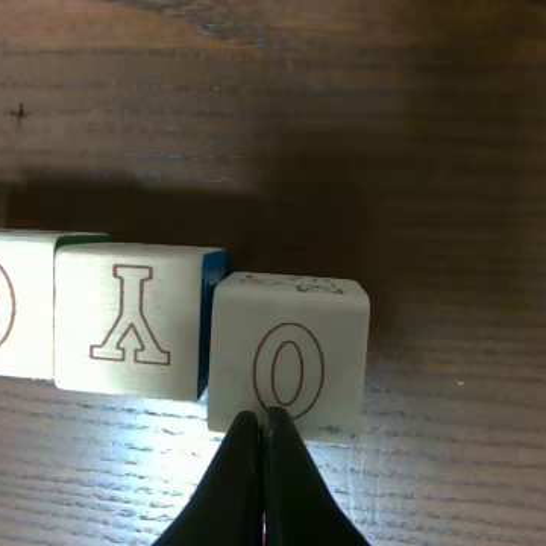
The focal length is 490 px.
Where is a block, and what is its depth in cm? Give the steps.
Location: (134, 288)
Opposite edges: (57, 315), (208, 324)
Span in the image = sqrt((208 - 57)**2 + (324 - 315)**2) = 151 px
True span ~ 3.0 cm
Depth = focal length * true span / span in the image = 490 * 3.0 / 151 = 9.7 cm
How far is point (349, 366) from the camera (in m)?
0.092
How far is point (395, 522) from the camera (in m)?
0.125
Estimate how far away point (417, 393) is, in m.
0.121
